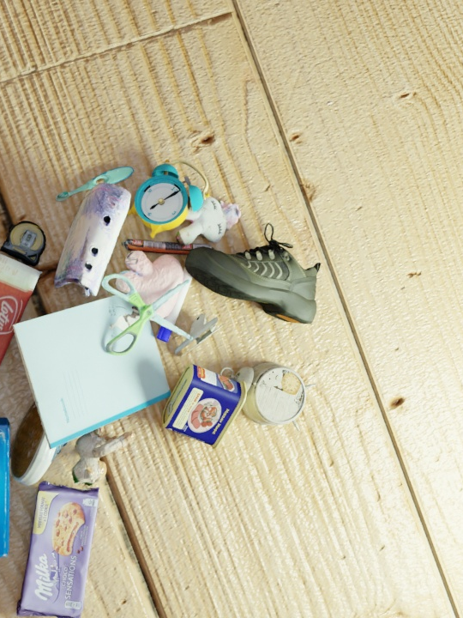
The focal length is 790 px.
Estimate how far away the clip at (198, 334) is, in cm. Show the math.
Opposite edges: (205, 316), (174, 354)
Actual size ≈ 7.7 cm
Size in the image = sqrt((205 - 174)^2 + (354 - 316)^2) = 49 px
Distance = focal length * actual size / size in the image = 790 * 7.7 / 49 = 124.1 cm
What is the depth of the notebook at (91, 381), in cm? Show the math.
Opposite edges: (30, 388), (159, 348)
Actual size ≈ 19.9 cm
Size in the image = sqrt((159 - 30)^2 + (388 - 348)^2) = 135 px
Distance = focal length * actual size / size in the image = 790 * 19.9 / 135 = 116.5 cm
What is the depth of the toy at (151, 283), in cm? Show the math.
Opposite edges: (120, 273), (185, 297)
Actual size ≈ 10.6 cm
Size in the image = sqrt((185 - 120)^2 + (297 - 273)^2) = 69 px
Distance = focal length * actual size / size in the image = 790 * 10.6 / 69 = 121.4 cm
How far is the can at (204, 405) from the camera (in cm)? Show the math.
Opposite edges: (173, 388), (239, 412)
Actual size ≈ 10.8 cm
Size in the image = sqrt((239 - 173)^2 + (412 - 388)^2) = 70 px
Distance = focal length * actual size / size in the image = 790 * 10.8 / 70 = 121.9 cm
